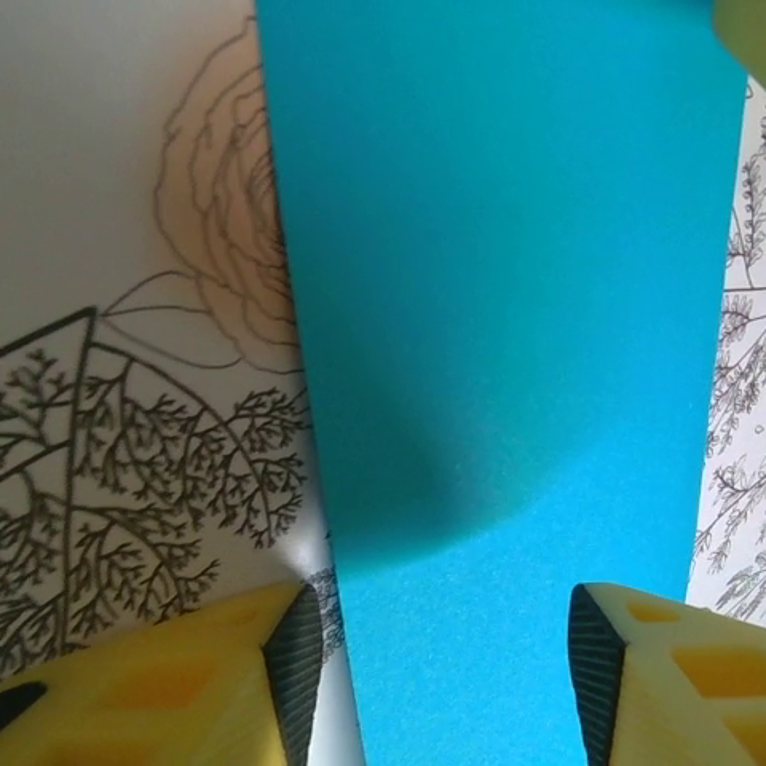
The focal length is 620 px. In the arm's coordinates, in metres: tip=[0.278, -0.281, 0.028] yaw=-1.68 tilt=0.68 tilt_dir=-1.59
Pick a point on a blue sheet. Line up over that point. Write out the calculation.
Blue sheet: pixel (508, 171)
Where the gripper would land: (397, 570)
Gap right in the image: about 0.022 m
Gap up in the image: about 0.061 m
Image right, in the arm's axes = (cos(yaw), sin(yaw)) = (cos(-1.68), sin(-1.68)) = (-0.109, -0.994)
Image up, in the arm's axes = (-sin(yaw), cos(yaw)) = (0.994, -0.109)
Move = gap right * image right + gap up * image up = 0.022 * (-0.109, -0.994) + 0.061 * (0.994, -0.109) = (0.058, -0.029) m
New position = tip + move = (0.278, -0.281) + (0.058, -0.029) = (0.336, -0.310) m
Length of the move = sqrt(0.058^2 + (-0.029)^2) = 0.065 m
Already lined up (within 0.02 m)? 0.065 >= 0.02, so no
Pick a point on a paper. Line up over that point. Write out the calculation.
Paper: pixel (117, 477)
Where the gripper would land: (397, 570)
Gap right in the image: about -0.038 m
Gap up in the image: about 0.031 m
Image right, in the arm's axes = (cos(yaw), sin(yaw)) = (cos(-1.68), sin(-1.68)) = (-0.109, -0.994)
Image up, in the arm's axes = (-sin(yaw), cos(yaw)) = (0.994, -0.109)
Move = gap right * image right + gap up * image up = -0.038 * (-0.109, -0.994) + 0.031 * (0.994, -0.109) = (0.035, 0.034) m
New position = tip + move = (0.278, -0.281) + (0.035, 0.034) = (0.313, -0.247) m
Length of the move = sqrt(0.035^2 + 0.034^2) = 0.049 m
Already lined up (within 0.02 m)? 0.049 >= 0.02, so no
